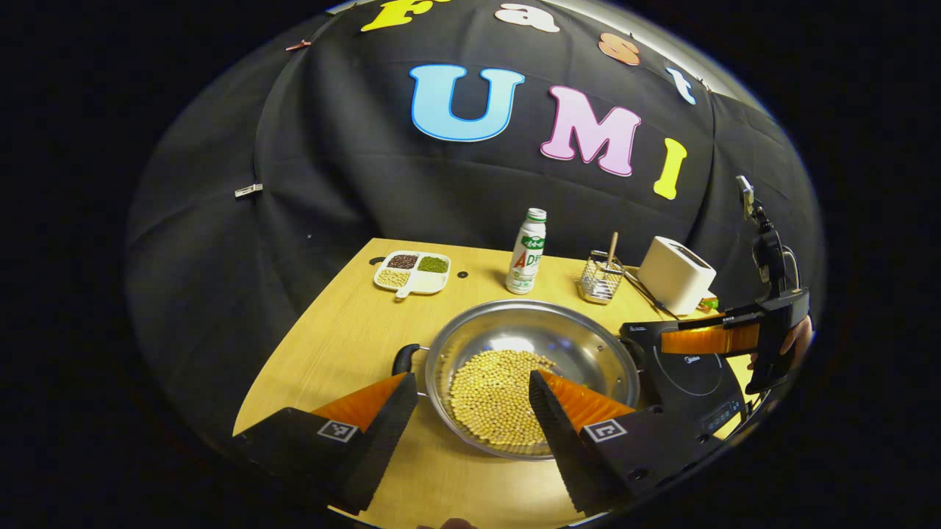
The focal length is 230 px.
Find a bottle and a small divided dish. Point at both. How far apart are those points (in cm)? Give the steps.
Bottle: pixel (531, 237), depth ~ 45.2 cm
Small divided dish: pixel (426, 281), depth ~ 49.6 cm
Difference in the image plane ~ 23.7 cm
Depth difference = 49.6 - 45.2 = 4.4 cm
Total distance = sqrt(difference in the image plane**2 + depth difference**2) = sqrt(23.7**2 + 4.4**2) = 24.1 cm
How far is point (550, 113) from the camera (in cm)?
54.2
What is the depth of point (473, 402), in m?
0.271
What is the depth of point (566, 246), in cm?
78.8
